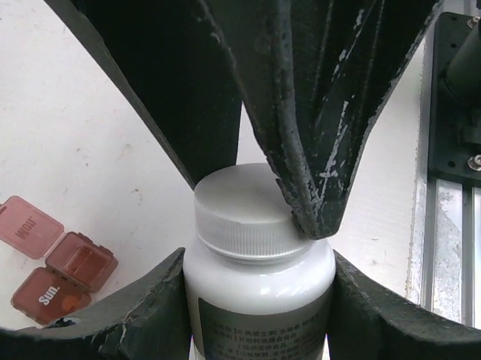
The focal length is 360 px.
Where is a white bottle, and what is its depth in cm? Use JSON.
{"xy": [258, 279], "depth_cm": 9.9}
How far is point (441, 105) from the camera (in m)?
0.31
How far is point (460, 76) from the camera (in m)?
0.30
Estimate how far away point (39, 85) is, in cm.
31.3
